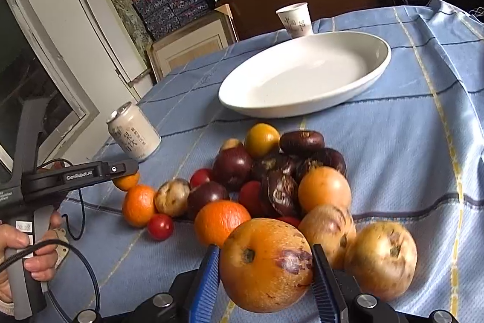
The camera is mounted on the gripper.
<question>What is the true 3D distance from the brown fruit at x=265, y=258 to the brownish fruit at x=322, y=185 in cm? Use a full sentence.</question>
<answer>Taking depth into account, the brown fruit at x=265, y=258 and the brownish fruit at x=322, y=185 are 9.6 cm apart.</answer>
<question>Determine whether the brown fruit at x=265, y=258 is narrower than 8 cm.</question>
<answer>yes</answer>
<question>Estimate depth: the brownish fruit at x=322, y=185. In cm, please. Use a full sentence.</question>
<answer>The range from the camera to the brownish fruit at x=322, y=185 is 17.8 cm.</answer>
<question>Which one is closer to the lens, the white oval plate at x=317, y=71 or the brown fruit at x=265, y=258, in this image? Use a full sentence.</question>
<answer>Comparing the white oval plate at x=317, y=71 with the brown fruit at x=265, y=258, the nearer to the camera is the brown fruit.</answer>
